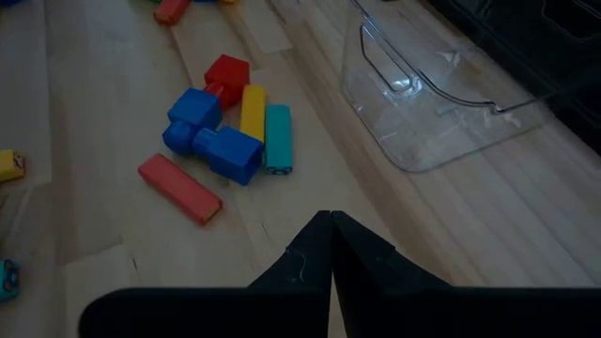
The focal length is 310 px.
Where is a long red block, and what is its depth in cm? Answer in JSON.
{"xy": [192, 197], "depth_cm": 24.8}
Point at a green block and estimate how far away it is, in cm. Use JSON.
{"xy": [278, 118], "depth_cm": 30.2}
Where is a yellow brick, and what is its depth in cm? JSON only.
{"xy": [255, 95], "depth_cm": 31.4}
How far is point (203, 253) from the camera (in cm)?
23.9
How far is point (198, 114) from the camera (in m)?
0.28
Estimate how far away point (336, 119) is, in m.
0.33
